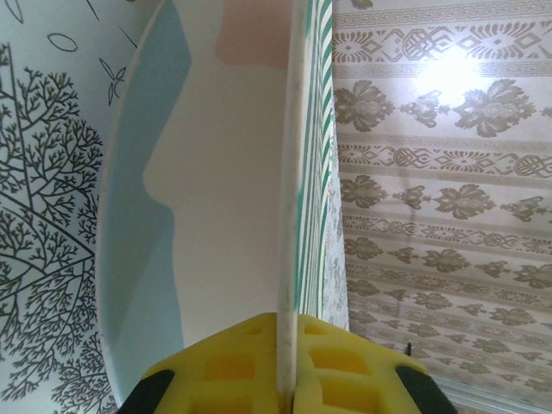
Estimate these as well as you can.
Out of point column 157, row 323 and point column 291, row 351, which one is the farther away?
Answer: point column 157, row 323
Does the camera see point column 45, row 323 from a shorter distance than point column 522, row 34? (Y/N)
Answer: Y
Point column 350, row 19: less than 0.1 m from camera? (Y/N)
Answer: N
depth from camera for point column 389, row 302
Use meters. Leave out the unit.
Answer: 0.708
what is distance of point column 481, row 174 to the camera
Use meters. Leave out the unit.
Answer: 0.411
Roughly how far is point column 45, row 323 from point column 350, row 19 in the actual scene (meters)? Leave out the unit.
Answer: 0.350
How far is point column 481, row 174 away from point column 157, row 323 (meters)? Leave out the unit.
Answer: 0.420
